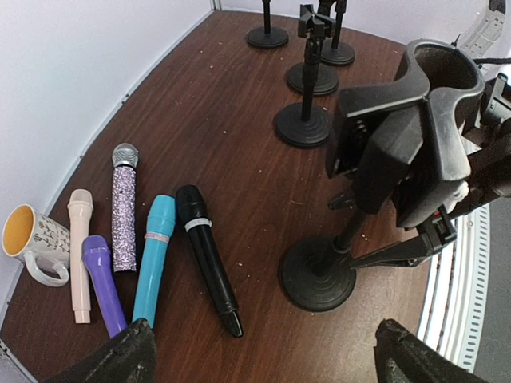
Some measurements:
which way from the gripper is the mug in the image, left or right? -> Left
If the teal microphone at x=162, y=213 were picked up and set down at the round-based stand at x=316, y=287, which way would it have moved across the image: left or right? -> Right
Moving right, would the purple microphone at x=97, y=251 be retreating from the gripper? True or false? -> False
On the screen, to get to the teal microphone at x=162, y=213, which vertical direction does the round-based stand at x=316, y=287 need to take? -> Up
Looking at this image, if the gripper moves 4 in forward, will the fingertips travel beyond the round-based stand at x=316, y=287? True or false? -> False
